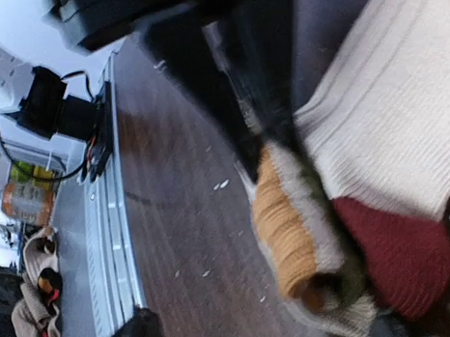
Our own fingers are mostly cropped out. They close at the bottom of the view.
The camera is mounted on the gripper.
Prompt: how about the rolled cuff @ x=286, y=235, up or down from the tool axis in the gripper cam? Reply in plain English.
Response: It has to go up to point at the rolled cuff @ x=286, y=235.

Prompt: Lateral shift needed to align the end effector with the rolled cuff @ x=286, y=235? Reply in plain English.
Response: 0.6 cm to the right, approximately.

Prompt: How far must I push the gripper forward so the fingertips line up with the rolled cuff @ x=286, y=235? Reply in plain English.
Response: Approximately 1.7 cm.

